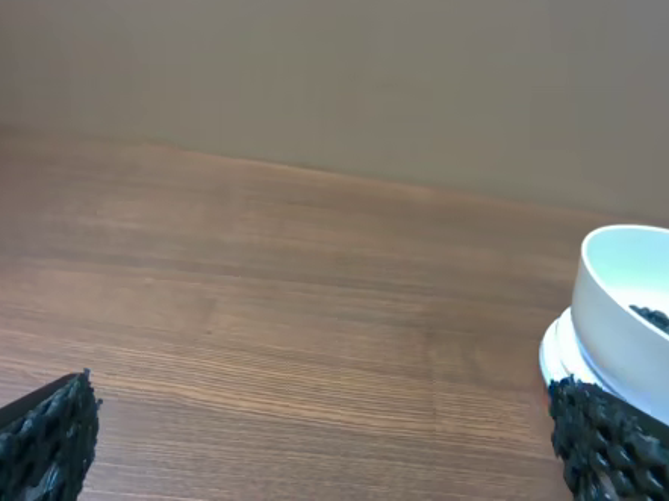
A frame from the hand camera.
How far forward along the approach axis does the bowl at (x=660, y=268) sit relative to the gripper's fingertips? Answer in metres. Use a full sentence. -> To be level with the bowl, the gripper must still advance 0.247 m.
How far is the bowl laterally from where the fingertips are? Answer in metres. Use a full sentence. -> The left/right displacement of the bowl relative to the tool tip is 0.244 m right.
